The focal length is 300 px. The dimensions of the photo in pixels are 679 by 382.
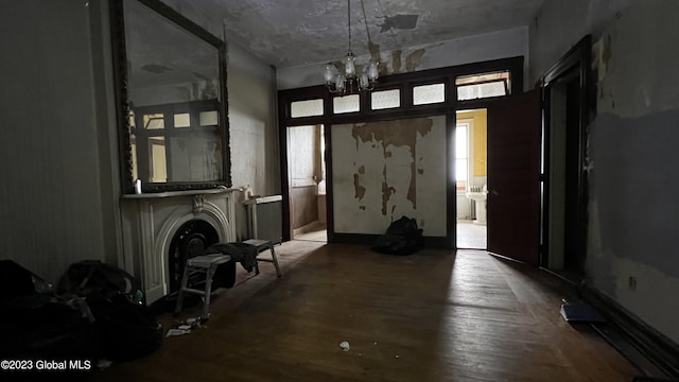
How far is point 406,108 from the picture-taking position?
178 inches

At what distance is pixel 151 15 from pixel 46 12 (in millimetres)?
769

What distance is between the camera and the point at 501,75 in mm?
4184

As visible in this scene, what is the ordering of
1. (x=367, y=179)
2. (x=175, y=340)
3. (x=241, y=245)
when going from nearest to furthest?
(x=175, y=340)
(x=241, y=245)
(x=367, y=179)

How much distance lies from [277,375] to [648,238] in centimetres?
236

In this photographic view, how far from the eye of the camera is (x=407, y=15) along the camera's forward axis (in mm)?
3561

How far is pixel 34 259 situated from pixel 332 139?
3802 millimetres

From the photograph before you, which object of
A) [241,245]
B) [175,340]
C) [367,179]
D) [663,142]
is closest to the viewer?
[663,142]

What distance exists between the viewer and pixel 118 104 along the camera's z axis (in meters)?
2.37

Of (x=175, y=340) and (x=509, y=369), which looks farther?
(x=175, y=340)

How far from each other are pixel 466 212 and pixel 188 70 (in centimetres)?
667

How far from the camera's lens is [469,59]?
13.7ft

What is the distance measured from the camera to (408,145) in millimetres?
4594

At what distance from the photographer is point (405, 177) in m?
4.64

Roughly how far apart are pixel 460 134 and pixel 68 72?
743 centimetres

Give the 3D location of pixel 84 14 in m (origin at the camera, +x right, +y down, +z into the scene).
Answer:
(-1.93, -1.34, 2.24)

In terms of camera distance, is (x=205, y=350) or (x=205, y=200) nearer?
(x=205, y=350)

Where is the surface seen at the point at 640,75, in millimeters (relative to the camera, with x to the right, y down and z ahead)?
(1894, -725, 1867)

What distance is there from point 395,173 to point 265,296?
2.77 m

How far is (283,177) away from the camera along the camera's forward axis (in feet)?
17.2

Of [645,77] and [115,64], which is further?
[115,64]

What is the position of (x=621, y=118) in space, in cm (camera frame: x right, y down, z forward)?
(196, -50, 206)

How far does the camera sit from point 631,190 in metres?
1.96
